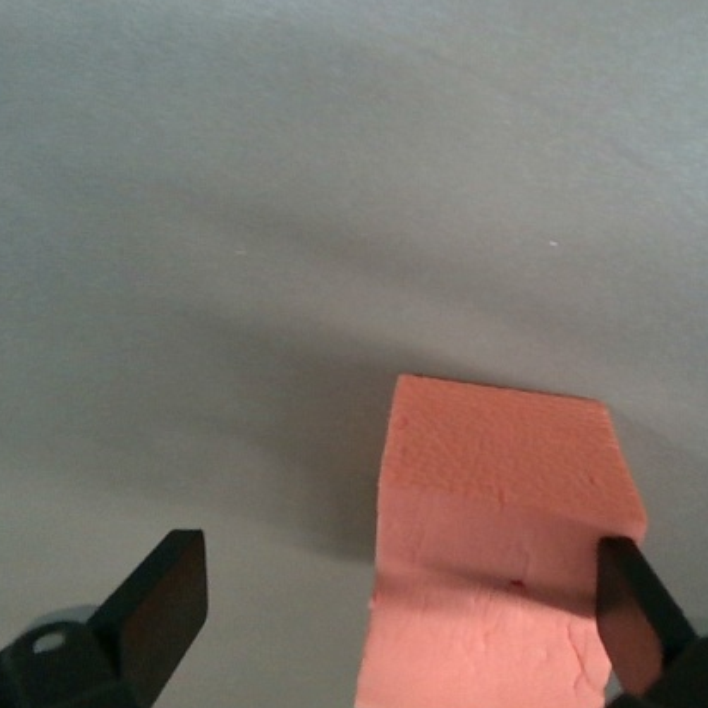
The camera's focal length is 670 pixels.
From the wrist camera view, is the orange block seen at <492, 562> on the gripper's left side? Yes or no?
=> no
